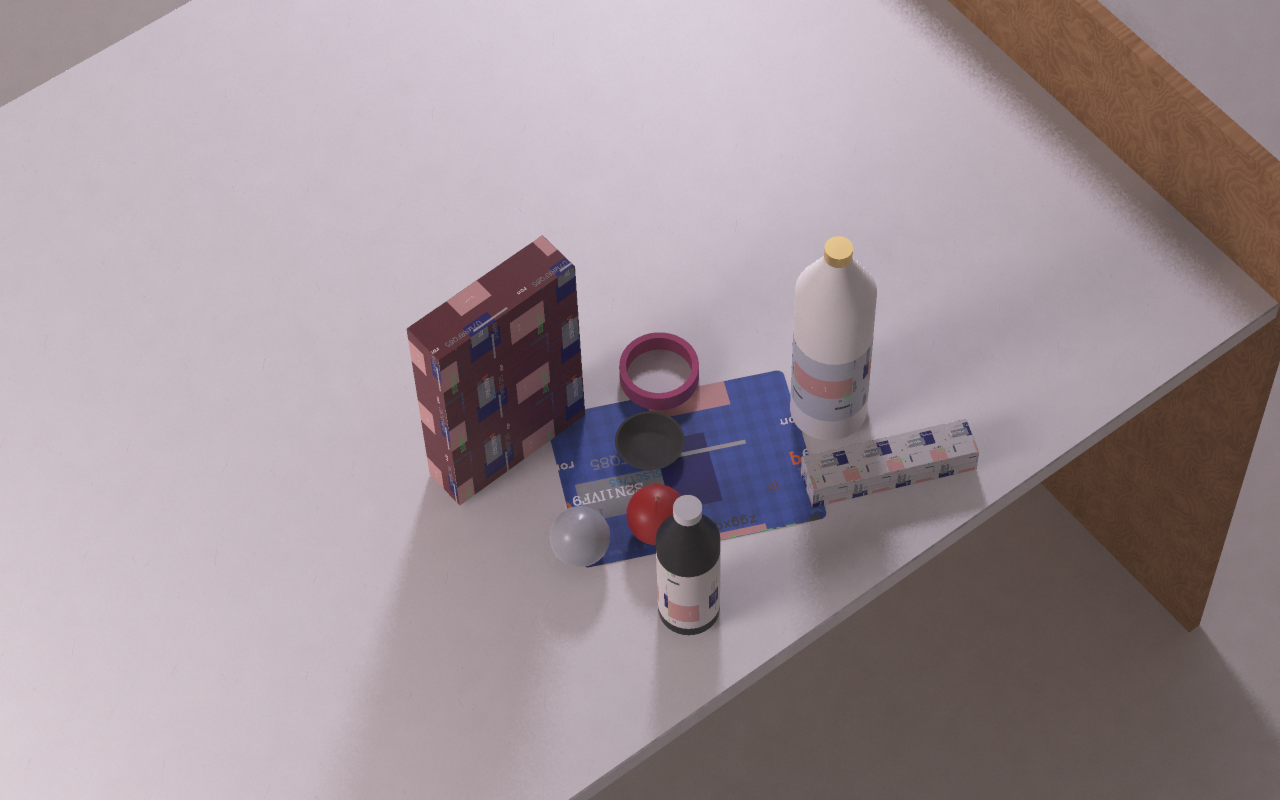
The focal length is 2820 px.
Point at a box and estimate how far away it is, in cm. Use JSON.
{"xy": [889, 462], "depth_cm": 314.3}
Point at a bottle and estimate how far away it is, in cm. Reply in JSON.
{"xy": [832, 343], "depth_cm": 304.1}
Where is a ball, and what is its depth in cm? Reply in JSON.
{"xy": [579, 536], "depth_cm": 307.2}
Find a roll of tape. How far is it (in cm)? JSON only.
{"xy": [659, 344], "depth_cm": 326.9}
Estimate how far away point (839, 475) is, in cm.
313.5
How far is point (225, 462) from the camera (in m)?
3.21
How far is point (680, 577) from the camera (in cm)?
296.9
